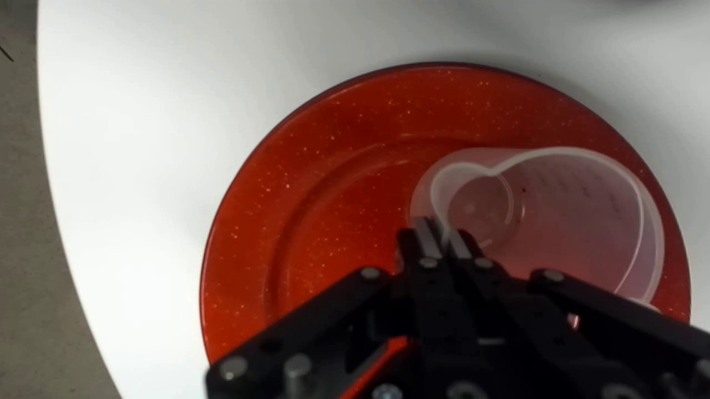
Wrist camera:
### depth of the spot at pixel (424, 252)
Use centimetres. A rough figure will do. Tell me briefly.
The spot at pixel (424, 252) appears at a camera distance of 14cm.

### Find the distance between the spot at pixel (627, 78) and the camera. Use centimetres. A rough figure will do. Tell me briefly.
The distance from the camera to the spot at pixel (627, 78) is 22cm.

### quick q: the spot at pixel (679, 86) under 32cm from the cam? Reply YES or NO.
YES

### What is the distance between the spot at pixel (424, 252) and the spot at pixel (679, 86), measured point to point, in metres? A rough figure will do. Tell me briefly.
distance from the spot at pixel (424, 252) to the spot at pixel (679, 86) is roughly 0.19m

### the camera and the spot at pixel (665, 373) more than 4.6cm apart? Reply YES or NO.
YES

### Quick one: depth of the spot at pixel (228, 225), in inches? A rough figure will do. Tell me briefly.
The depth of the spot at pixel (228, 225) is 9in.

